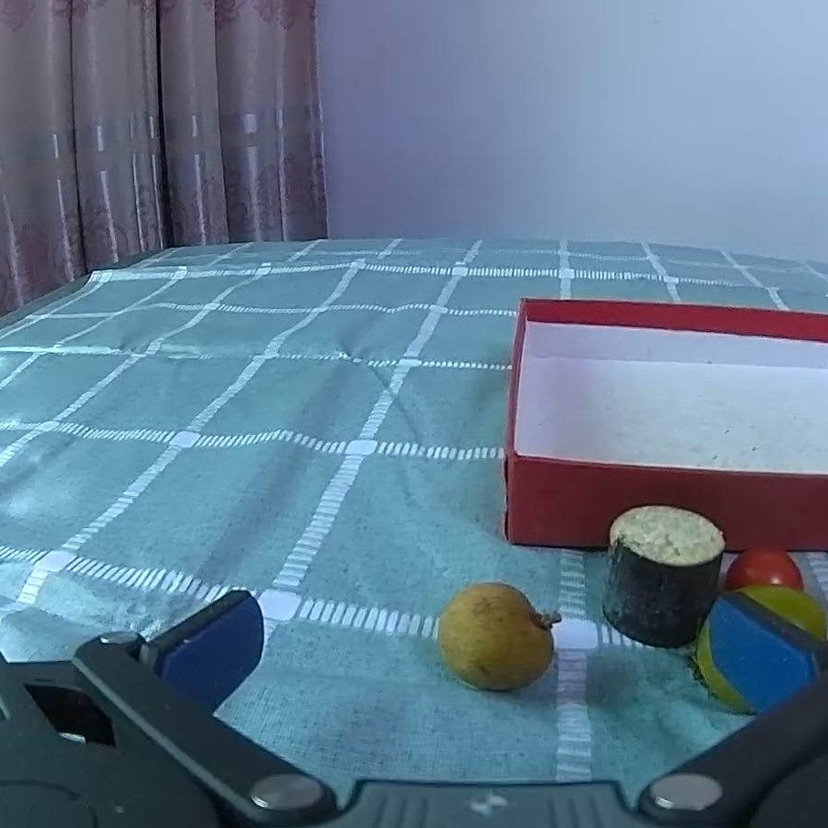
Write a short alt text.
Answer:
Produce and an open box on a checked tablecloth in front of a gripper.
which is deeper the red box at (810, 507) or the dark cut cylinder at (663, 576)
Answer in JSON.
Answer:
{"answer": "red box"}
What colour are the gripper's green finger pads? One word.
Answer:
Blue
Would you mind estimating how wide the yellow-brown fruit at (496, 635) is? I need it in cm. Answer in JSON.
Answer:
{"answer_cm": 3.0}
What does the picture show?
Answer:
A gripper faces a table with a checked cloth, where several pieces of produce sit near an open red box with a white interior.
